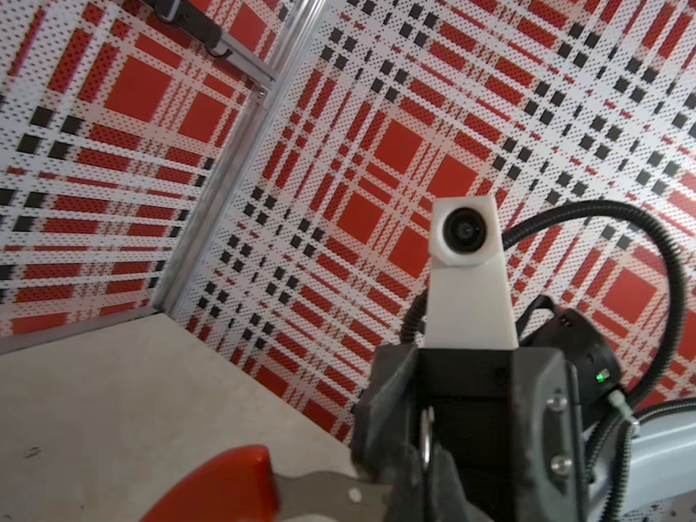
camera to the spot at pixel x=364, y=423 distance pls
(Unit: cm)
Approx. 10.3 centimetres.

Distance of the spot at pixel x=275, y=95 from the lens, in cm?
Approx. 73.0 centimetres.

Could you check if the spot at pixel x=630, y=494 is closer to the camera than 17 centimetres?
No.

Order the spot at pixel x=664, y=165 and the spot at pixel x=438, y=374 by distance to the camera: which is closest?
The spot at pixel x=438, y=374.

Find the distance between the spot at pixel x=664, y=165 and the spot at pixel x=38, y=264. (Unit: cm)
Approx. 94.9 centimetres.

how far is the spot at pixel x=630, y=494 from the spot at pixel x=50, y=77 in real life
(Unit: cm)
Approx. 67.2 centimetres.

